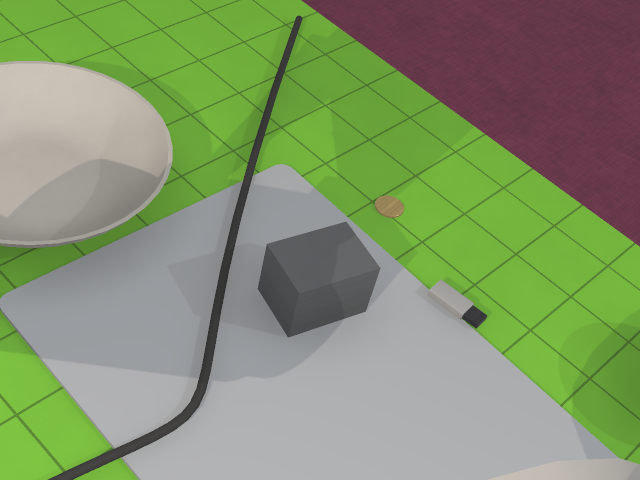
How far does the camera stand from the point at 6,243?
1.895ft

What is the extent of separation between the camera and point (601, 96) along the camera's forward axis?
78.92 inches

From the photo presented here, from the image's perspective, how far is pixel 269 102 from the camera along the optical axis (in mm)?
761

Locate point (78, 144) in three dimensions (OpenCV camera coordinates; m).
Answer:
(-0.174, -0.069, 0.695)

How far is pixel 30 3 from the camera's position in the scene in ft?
2.650

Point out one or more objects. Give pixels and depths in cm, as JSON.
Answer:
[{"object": "coin", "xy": [389, 206], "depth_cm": 71.2}]

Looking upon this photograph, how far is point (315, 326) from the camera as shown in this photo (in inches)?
24.32

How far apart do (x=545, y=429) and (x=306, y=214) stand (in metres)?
0.222

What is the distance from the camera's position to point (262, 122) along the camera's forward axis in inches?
29.23

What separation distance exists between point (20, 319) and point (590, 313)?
38.3 centimetres

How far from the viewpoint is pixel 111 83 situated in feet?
2.296

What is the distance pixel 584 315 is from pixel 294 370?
0.218 m

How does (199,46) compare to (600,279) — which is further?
(199,46)

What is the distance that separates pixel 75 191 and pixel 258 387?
0.197 metres

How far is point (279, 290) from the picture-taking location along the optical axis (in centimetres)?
60.4

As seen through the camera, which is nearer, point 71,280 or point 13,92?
point 71,280

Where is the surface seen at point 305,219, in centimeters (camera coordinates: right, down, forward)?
(-1.0, -1.5, 68.6)

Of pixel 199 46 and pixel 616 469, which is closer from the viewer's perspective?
pixel 616 469
